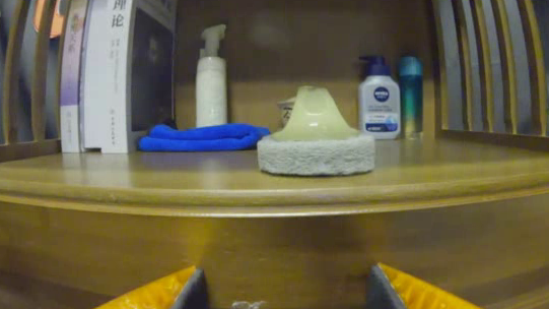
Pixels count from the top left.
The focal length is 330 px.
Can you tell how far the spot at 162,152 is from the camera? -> 13.1 inches
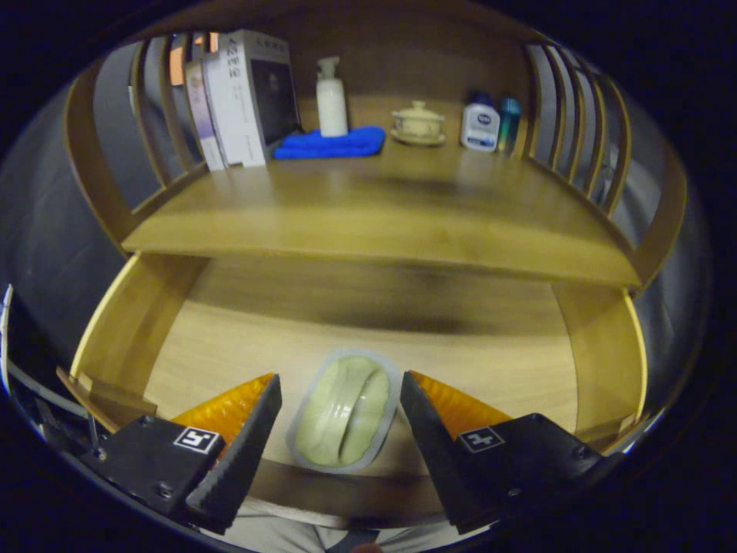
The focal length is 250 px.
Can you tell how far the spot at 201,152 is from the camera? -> 10.1 inches
